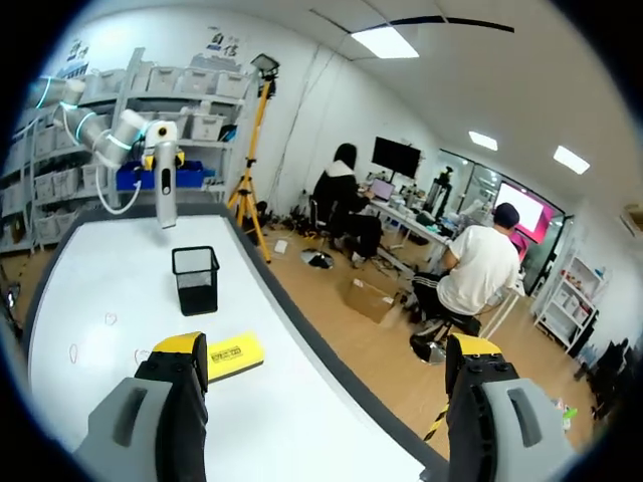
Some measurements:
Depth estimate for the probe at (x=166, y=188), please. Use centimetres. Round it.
33cm.
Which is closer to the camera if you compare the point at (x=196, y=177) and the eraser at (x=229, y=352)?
The eraser at (x=229, y=352).
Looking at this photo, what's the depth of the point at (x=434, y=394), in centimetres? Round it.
102cm.
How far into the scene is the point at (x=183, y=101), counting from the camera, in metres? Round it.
1.29m.
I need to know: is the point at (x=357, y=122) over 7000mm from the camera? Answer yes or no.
No.
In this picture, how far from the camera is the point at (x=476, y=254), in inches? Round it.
41in.
